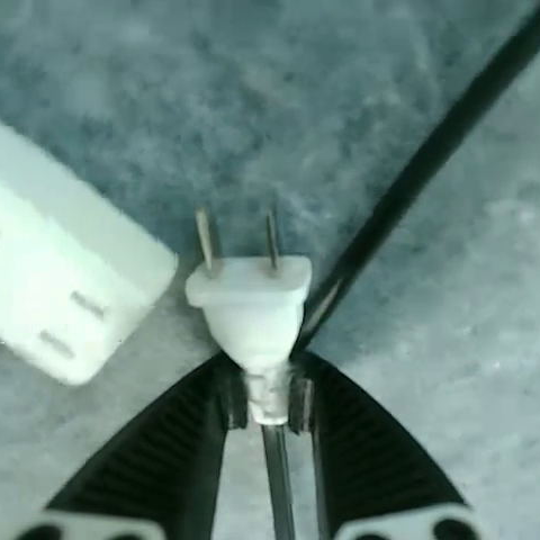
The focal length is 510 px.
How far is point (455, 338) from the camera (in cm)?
10.6
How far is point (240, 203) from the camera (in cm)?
9.6
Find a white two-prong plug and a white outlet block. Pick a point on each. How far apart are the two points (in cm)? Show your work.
White two-prong plug: pixel (250, 297), depth: about 9.1 cm
White outlet block: pixel (32, 255), depth: about 8.2 cm
Offset across the image: about 3.5 cm
Depth offset = 9.1 - 8.2 = 0.9 cm
Total distance = sqrt(offset across the image^2 + depth offset^2) = sqrt(3.5^2 + 0.9^2) = 3.6 cm
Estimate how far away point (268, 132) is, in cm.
8.9
